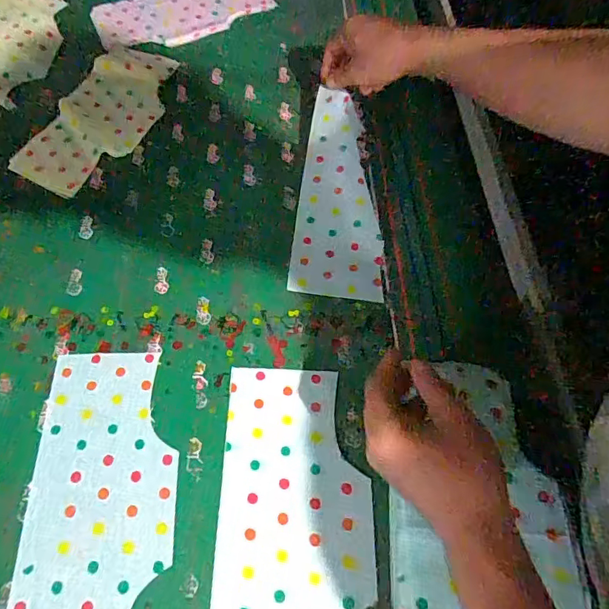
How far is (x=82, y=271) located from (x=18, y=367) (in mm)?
125

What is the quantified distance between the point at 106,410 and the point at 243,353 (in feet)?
0.489

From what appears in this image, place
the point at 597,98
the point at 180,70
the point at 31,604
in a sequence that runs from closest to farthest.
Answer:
the point at 31,604, the point at 597,98, the point at 180,70

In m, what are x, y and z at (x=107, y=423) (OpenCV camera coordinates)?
(-0.198, 0.117, 0.469)

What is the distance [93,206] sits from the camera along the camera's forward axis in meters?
0.573

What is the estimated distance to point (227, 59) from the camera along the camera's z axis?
701 mm

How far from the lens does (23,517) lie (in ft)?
1.424

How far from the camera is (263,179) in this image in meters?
0.596

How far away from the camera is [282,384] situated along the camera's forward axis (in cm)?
49.3

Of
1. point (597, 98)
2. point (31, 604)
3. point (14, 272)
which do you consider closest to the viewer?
point (31, 604)

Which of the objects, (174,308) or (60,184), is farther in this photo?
(60,184)

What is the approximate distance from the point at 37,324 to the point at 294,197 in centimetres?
33.6

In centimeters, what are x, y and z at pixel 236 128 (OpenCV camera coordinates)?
(-9.6, -24.7, 62.7)

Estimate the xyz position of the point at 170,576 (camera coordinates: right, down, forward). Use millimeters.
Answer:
(-117, 230, 423)

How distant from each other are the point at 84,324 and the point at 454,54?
1.635 feet

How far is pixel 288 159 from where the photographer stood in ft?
1.985

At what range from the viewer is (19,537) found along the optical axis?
42.8 cm

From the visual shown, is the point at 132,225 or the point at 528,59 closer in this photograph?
the point at 528,59

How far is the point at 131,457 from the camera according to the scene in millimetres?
458

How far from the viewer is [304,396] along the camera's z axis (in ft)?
1.608

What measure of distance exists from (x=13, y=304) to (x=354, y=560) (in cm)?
43.8

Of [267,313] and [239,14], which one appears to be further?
[239,14]

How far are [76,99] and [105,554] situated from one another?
1.919ft
